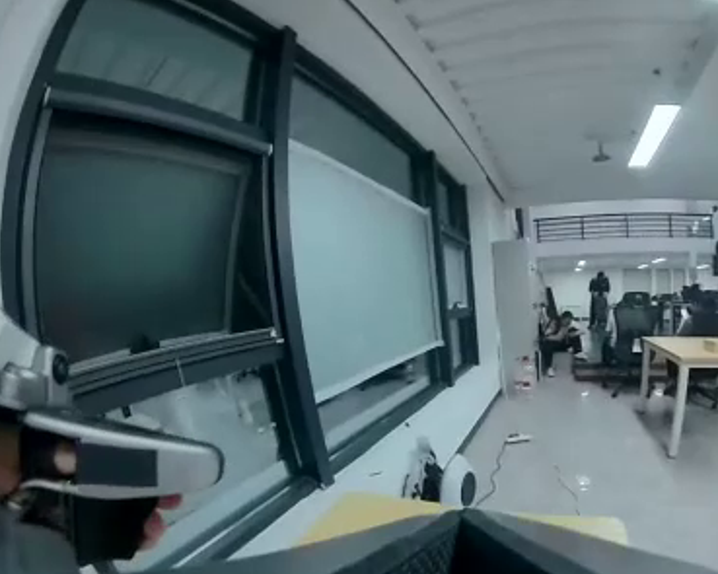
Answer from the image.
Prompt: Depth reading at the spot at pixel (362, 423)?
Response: 184 centimeters

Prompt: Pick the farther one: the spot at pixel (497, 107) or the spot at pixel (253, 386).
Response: the spot at pixel (497, 107)

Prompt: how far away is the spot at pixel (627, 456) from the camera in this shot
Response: 119 centimeters

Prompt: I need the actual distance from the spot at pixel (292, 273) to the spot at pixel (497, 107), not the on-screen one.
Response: 234 centimeters

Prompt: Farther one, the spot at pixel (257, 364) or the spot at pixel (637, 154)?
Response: the spot at pixel (637, 154)

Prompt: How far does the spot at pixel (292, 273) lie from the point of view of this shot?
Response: 134 centimeters

